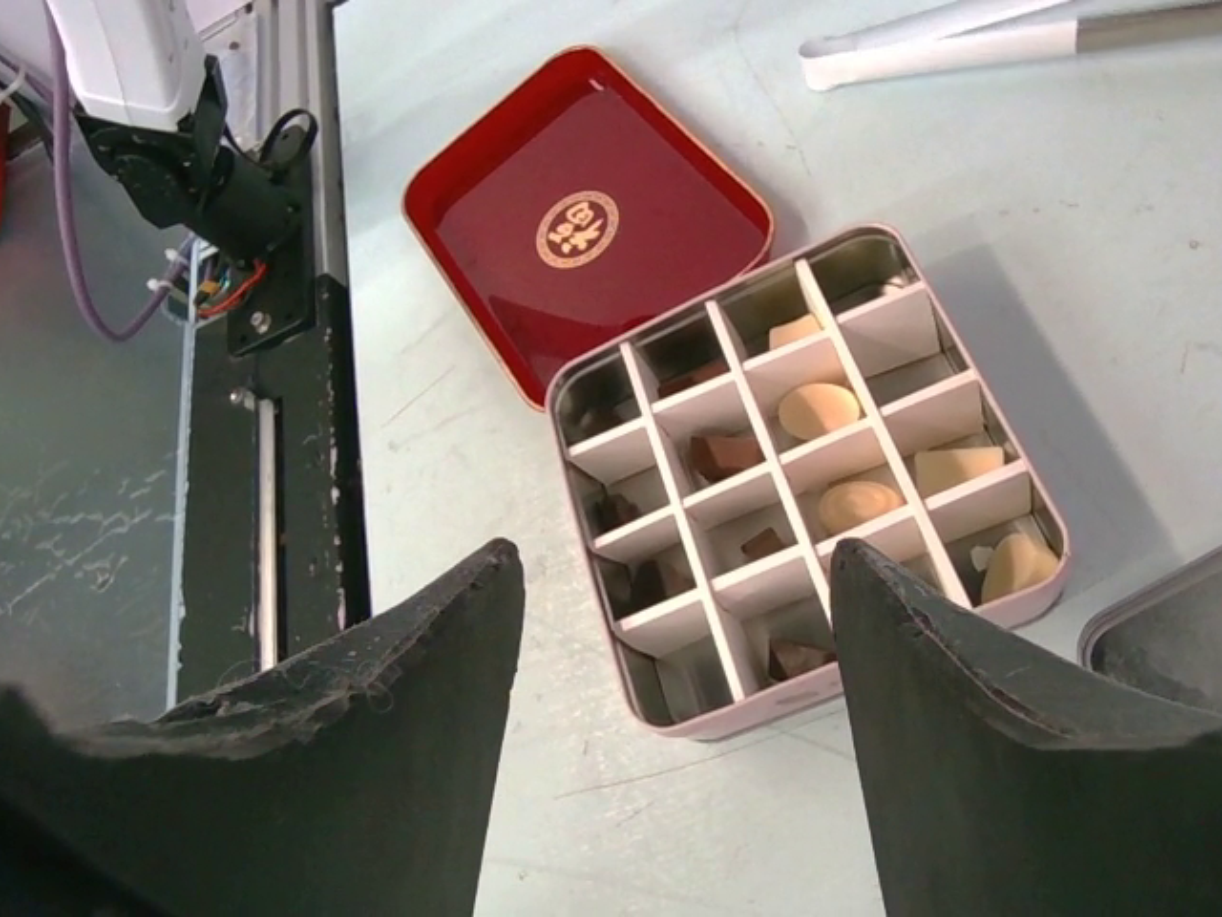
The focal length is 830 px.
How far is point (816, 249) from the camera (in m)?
0.377
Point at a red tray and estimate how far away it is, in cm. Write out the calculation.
Pixel: (583, 218)
Edge pixels: (456, 293), (692, 136)
Apparent size = √((692 − 456)² + (293 − 136)²) = 283 px
True size ≈ 17.4 cm
Depth = focal length × true size / apparent size = 830 × 17.4 / 283 = 51.0 cm
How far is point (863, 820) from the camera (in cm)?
33.4
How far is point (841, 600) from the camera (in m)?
0.140
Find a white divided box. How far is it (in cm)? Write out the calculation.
Pixel: (701, 606)
Edge pixels: (590, 559), (995, 405)
Apparent size = √((995 − 590)² + (559 − 405)²) = 433 px
True size ≈ 18.6 cm
Depth = focal length × true size / apparent size = 830 × 18.6 / 433 = 35.7 cm
